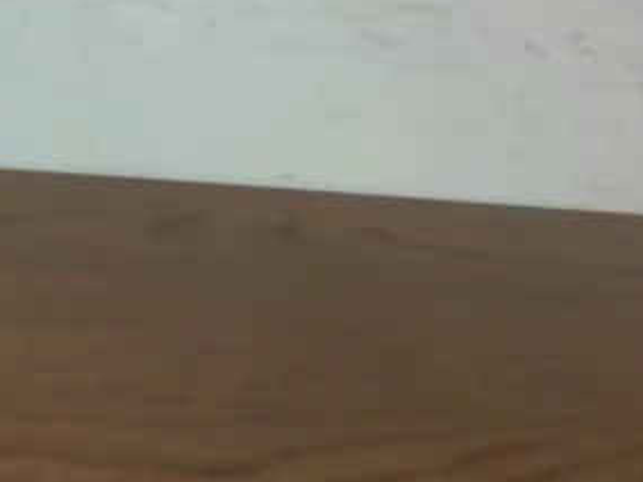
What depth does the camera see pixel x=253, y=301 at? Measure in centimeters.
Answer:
45.1
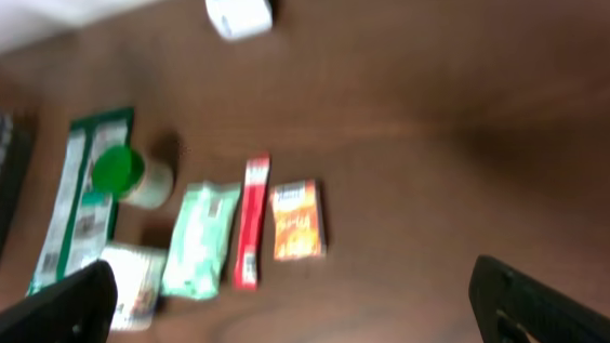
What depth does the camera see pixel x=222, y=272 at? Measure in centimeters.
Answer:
41.9
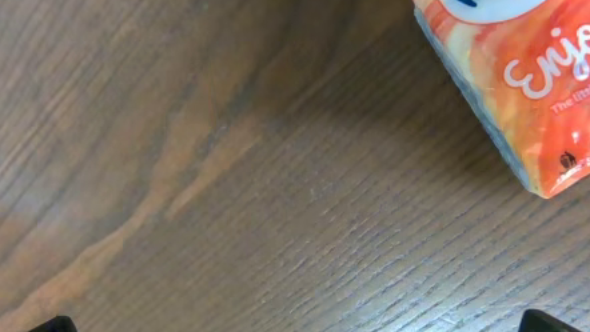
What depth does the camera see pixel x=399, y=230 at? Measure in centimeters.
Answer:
16.4
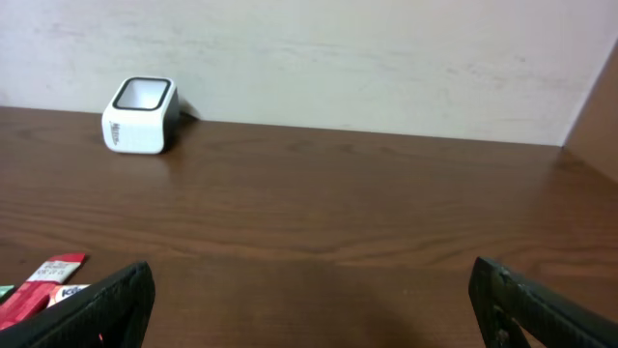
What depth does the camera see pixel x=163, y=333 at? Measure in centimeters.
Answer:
24.1
